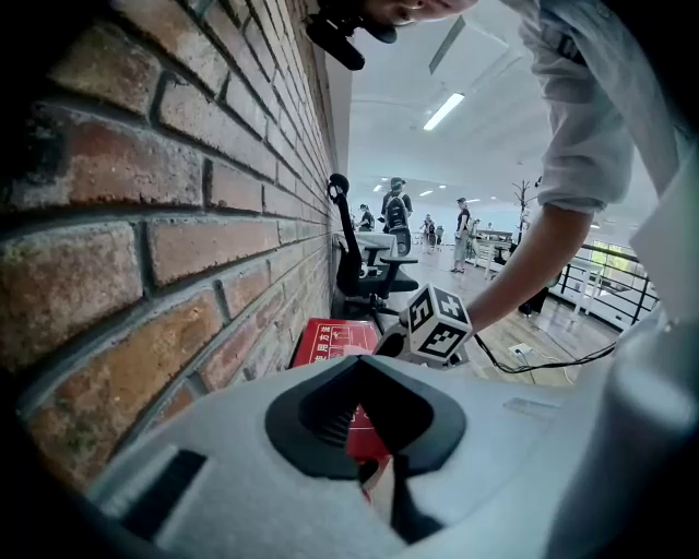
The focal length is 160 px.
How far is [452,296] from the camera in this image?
22.6 centimetres

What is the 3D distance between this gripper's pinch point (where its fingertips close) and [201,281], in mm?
154

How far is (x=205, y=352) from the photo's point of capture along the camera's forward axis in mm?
116

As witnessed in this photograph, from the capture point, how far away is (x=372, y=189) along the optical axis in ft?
13.20

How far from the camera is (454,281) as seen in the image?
2.82 m

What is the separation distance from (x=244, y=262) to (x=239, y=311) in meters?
0.06

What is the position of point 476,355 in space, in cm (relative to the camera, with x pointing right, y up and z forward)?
(94.5, -59.8, 102.2)

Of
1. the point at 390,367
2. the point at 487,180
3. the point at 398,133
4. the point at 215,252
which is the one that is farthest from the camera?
the point at 487,180

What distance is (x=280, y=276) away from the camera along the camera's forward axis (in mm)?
314

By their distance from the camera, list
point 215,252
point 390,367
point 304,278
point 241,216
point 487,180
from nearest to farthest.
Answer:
point 390,367
point 215,252
point 241,216
point 304,278
point 487,180

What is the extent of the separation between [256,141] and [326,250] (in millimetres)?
855

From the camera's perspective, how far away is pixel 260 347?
0.732 ft

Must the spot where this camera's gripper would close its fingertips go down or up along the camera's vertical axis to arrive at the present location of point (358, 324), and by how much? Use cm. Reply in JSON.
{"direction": "down", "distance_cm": 8.6}

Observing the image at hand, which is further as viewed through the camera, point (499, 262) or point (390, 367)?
point (499, 262)

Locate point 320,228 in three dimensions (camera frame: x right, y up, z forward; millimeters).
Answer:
(-168, 252, 824)

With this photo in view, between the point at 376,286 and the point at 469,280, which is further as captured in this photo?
the point at 469,280

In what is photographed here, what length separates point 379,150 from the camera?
3.02 metres

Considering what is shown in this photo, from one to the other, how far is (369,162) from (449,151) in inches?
74.08

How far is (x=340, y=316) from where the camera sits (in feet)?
4.80

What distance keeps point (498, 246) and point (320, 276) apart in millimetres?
4038

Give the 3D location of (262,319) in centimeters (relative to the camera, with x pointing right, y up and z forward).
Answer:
(-14.2, -6.6, 23.7)

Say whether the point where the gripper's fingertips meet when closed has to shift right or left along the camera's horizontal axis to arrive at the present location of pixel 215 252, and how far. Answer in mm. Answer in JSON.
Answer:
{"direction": "left", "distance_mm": 146}

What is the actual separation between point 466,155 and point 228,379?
4984 mm

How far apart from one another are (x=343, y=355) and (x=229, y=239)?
309 mm

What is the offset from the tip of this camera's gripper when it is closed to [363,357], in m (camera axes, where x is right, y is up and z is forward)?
(-0.001, 0.000, -0.007)

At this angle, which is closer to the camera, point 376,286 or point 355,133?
point 376,286

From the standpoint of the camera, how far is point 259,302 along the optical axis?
230 mm
